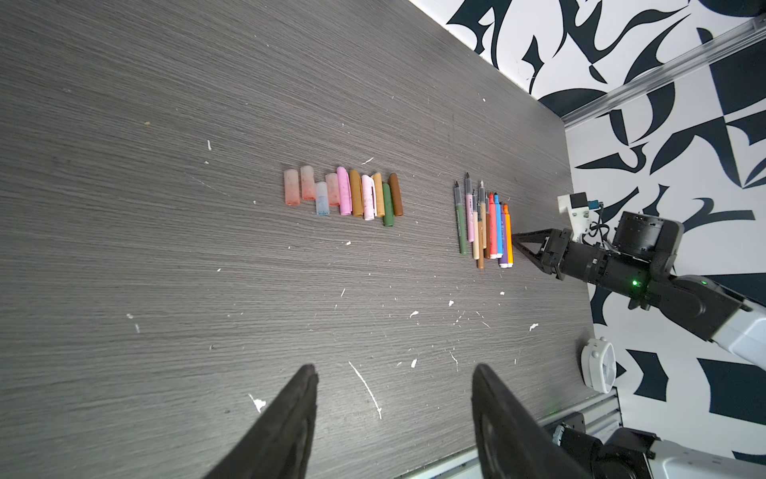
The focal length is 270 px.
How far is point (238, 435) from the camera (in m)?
0.248
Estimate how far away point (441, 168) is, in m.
0.471
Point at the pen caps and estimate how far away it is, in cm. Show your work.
Pixel: (344, 193)
Edges: (342, 166), (346, 215)
Size in the image = √((346 − 342)² + (215 − 166)²) = 49 px
Actual size ≈ 6.0 cm
Distance from the camera = focal length × actual size ÷ size in the image = 270 × 6.0 ÷ 49 = 33.1 cm
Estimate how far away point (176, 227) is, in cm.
25.0
